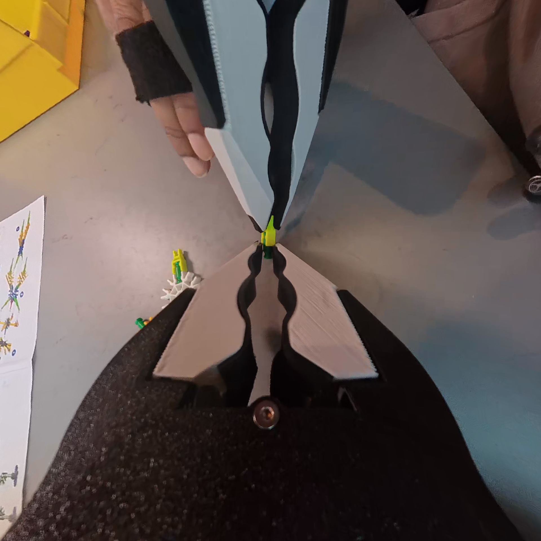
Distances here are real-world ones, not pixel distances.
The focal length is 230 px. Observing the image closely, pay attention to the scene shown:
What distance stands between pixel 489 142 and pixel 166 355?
184 millimetres

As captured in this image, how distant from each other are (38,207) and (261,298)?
311 millimetres

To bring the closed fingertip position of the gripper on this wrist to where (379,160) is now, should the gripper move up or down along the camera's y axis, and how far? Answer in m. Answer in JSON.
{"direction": "up", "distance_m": 0.054}

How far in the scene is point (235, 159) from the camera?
3.97 inches

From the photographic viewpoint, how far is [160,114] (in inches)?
4.25

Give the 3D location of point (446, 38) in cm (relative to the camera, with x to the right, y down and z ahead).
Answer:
(11.0, -14.5, 14.2)

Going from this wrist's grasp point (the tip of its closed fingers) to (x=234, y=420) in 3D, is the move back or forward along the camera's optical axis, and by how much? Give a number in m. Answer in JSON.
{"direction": "back", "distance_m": 0.102}

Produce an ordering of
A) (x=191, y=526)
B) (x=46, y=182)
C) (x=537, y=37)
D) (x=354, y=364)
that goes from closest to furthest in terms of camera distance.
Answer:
(x=191, y=526)
(x=354, y=364)
(x=537, y=37)
(x=46, y=182)

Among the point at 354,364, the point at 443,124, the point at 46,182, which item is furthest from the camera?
the point at 46,182

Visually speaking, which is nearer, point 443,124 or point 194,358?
point 194,358

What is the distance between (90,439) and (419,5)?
0.974 feet

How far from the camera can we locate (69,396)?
0.652ft

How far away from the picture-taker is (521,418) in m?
0.099

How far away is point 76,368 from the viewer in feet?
0.660

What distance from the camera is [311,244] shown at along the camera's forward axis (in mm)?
147

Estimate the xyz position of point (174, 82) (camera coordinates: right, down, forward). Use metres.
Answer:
(-0.039, -0.075, 0.091)

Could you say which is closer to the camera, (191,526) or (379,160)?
(191,526)

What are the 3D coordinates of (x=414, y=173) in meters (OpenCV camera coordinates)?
(0.084, -0.056, 0.132)

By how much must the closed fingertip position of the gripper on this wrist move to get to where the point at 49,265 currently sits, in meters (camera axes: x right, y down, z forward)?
(-0.236, 0.009, 0.090)

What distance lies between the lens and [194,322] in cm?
8.1

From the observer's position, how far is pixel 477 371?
4.21 inches

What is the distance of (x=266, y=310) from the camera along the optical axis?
149 mm

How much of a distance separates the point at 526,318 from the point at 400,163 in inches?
3.93

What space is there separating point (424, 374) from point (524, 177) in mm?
123

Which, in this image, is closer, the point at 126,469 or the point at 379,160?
the point at 126,469

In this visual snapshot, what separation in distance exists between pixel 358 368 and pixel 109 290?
8.67 inches

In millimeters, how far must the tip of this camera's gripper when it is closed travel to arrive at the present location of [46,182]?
314
